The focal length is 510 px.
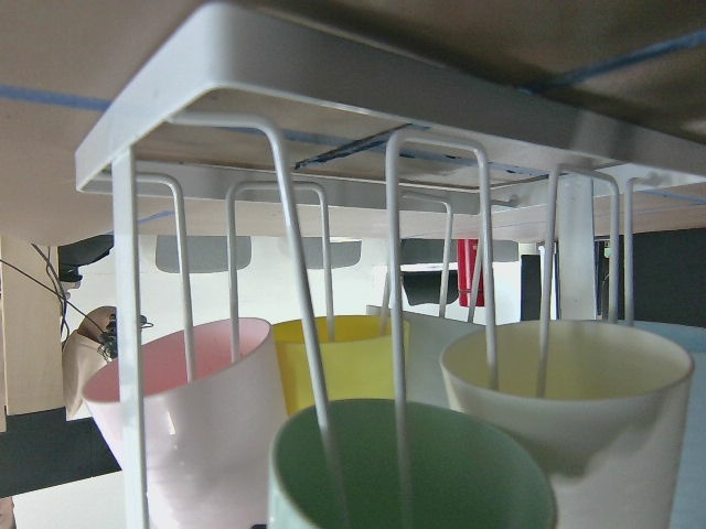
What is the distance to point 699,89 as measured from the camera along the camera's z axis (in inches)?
5.56

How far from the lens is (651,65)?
0.403ft

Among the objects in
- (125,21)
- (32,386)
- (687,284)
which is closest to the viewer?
(125,21)

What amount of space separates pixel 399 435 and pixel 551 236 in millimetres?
96

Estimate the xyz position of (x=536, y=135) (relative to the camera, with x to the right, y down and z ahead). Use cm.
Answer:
(5.0, -3.6, 14.1)

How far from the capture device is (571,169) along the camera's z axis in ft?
0.652

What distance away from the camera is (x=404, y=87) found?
0.362 ft

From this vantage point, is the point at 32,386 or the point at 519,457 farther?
the point at 32,386

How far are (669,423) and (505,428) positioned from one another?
0.043m

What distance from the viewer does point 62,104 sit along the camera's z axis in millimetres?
136

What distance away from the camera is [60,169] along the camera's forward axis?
0.211 meters

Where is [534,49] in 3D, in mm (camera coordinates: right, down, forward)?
(39, -48, 112)

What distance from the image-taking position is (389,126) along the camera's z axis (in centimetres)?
17.0

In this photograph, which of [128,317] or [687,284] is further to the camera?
[687,284]

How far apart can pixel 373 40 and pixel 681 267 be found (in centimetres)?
98.4

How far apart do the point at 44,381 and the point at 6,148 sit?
100.2 centimetres

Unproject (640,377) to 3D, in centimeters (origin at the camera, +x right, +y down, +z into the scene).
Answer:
(9.5, 3.7, 17.0)

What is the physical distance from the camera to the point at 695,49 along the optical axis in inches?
4.46

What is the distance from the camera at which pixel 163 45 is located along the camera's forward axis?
10.2 cm

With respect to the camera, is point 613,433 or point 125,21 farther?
point 613,433

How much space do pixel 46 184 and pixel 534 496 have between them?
24.4 centimetres

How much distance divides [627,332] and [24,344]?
1.102 meters

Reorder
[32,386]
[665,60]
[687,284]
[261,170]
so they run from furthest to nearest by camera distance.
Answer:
1. [32,386]
2. [687,284]
3. [261,170]
4. [665,60]
